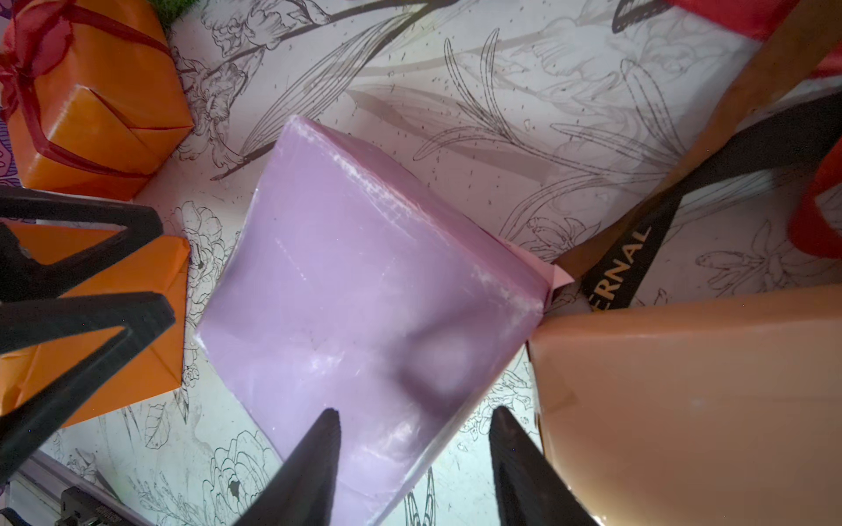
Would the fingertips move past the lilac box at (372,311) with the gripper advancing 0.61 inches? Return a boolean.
False
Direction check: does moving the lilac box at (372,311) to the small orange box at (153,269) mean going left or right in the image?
Left
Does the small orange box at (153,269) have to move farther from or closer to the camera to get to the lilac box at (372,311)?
Closer
